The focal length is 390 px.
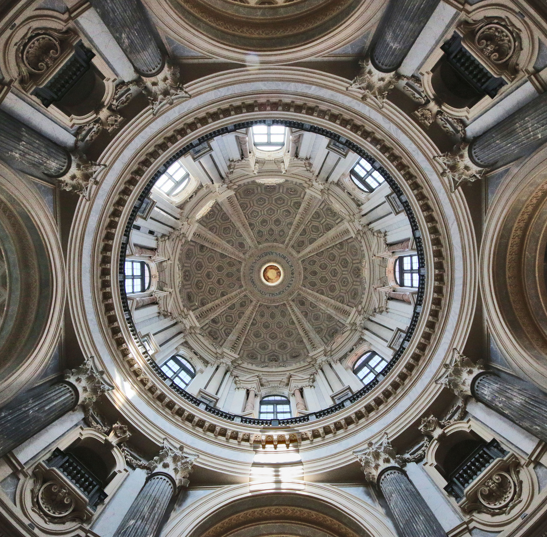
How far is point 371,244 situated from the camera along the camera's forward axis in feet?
90.7

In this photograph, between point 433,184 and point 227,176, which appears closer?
point 433,184

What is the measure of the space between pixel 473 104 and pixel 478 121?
870mm

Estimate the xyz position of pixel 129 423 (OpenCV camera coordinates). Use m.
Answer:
(-6.04, 6.48, 16.12)

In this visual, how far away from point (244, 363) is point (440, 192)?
20.6 meters

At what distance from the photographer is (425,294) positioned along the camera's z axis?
17.3 metres

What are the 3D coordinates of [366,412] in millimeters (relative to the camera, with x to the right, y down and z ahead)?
(4301, 6676, 17875)

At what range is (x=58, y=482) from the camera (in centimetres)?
1262

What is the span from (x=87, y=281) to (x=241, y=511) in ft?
36.6

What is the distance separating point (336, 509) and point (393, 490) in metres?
2.32

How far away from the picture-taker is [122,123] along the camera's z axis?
15.1 meters

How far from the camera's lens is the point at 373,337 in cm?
2595

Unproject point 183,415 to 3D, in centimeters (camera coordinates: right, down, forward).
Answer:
(-421, 688, 1798)

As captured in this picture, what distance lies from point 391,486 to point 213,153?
64.7 ft

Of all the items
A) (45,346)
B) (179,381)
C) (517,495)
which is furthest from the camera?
(179,381)

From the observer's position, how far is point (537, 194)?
13.4 meters

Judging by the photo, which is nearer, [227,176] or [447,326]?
[447,326]

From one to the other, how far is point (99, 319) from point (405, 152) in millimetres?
14787

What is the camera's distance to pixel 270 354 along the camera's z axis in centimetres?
3316

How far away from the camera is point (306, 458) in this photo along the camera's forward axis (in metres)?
17.0

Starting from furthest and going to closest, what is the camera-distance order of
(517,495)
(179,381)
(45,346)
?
(179,381), (45,346), (517,495)

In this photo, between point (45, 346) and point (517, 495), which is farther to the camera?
point (45, 346)

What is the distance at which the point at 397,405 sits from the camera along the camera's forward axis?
1727cm
